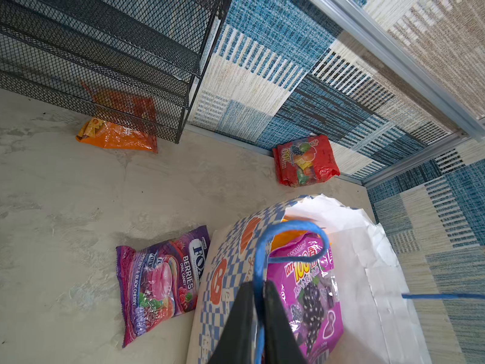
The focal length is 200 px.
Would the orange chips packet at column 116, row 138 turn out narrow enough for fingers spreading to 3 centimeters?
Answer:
no
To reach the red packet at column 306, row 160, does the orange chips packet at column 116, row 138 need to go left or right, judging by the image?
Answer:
right
